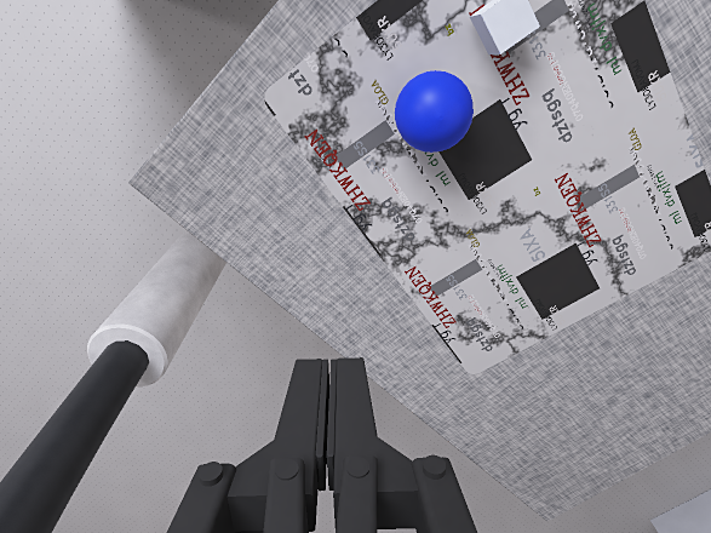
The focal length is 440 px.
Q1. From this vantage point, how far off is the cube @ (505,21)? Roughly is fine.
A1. 14 inches

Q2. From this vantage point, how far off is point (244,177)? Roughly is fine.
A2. 17 inches

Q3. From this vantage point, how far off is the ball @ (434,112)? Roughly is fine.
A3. 14 inches

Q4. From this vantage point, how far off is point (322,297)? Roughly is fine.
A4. 20 inches

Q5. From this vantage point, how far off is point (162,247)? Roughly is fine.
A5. 47 inches

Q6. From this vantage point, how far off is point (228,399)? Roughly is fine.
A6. 57 inches

